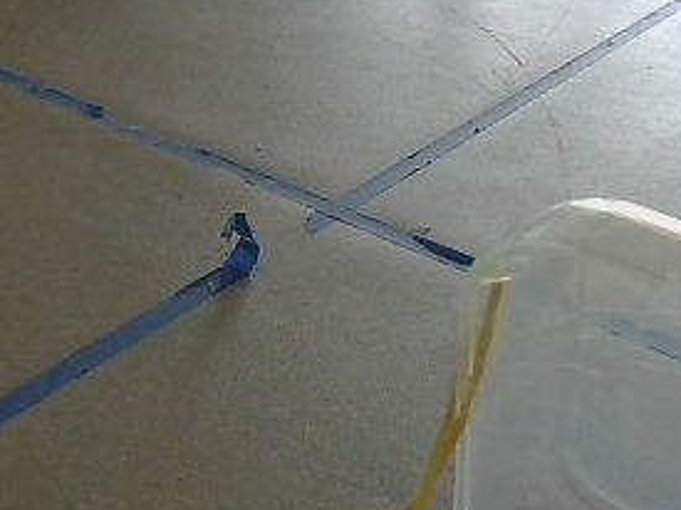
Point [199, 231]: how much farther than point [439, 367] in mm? 71
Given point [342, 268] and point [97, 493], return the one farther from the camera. point [342, 268]
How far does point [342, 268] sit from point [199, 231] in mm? 60
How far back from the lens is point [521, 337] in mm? 215
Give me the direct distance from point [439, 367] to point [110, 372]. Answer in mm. 107
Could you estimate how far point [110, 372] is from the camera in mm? 379
